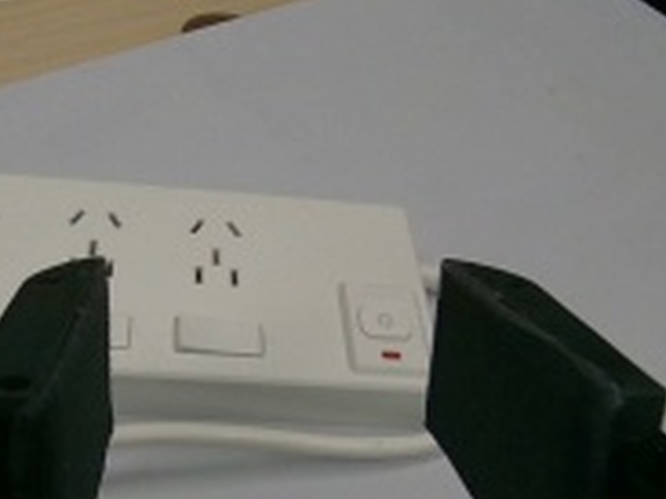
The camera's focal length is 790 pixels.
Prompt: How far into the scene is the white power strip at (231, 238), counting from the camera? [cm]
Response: 29.0

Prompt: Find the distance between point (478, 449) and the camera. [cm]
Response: 10.0

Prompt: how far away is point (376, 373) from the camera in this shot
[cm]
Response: 26.3

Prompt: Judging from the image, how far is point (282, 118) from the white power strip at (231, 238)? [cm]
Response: 10.8

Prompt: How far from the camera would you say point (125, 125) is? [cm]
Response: 35.4

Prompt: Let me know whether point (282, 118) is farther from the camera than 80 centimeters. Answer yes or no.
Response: No

